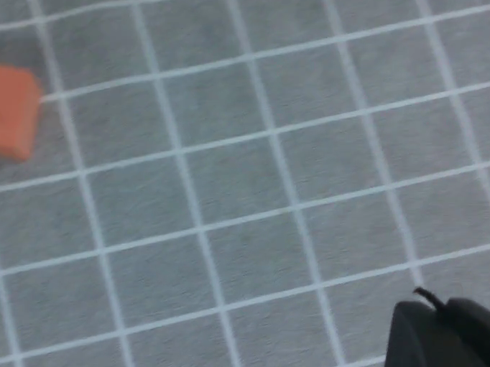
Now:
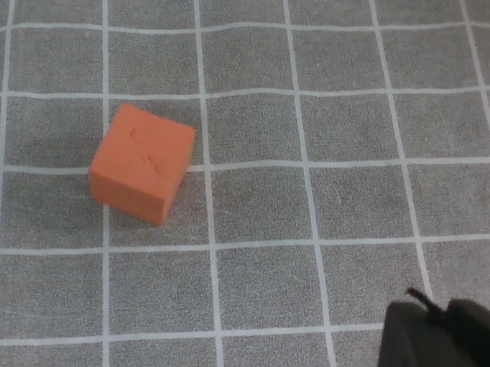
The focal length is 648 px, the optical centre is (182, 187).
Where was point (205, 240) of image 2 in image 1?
[73, 167]
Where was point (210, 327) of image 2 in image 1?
[94, 247]
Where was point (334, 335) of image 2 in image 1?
[207, 233]
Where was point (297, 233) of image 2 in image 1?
[158, 146]
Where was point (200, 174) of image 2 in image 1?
[55, 102]
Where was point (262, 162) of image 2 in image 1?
[118, 78]
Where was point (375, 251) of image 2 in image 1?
[234, 148]
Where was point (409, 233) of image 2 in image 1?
[264, 126]
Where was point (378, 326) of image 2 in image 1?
[242, 219]
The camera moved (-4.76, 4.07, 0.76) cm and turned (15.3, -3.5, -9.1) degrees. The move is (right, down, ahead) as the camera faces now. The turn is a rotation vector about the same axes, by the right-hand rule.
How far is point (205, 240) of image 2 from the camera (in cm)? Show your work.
Match in image 1: (73, 167)
Lens distortion: small
Without the rotation = (73, 167) rotated by (-15.3, 3.5, 9.1) degrees = (102, 327)
Parallax in x = 102 - 205 = -103 px
Pixels from centre = 102 - 182 = -80 px
Depth = (focal length · move right - pixels from centre · move ahead) / parallax = (648 · (-4.76) - (-80) · 0.76) / (-103) = (-3084.48 - (-60.8)) / (-103) = -3023.68 / (-103) = 29.4 cm
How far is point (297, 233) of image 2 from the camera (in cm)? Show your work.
Match in image 1: (158, 146)
Lens distortion: small
Without the rotation = (158, 146) rotated by (-15.3, 3.5, 9.1) degrees = (191, 320)
Parallax in x = 191 - 297 = -106 px
Pixels from centre = 191 - 182 = 9 px
Depth = (focal length · move right - pixels from centre · move ahead) / parallax = (648 · (-4.76) - 9 · 0.76) / (-106) = (-3084.48 - 6.84) / (-106) = -3091.32 / (-106) = 29.2 cm
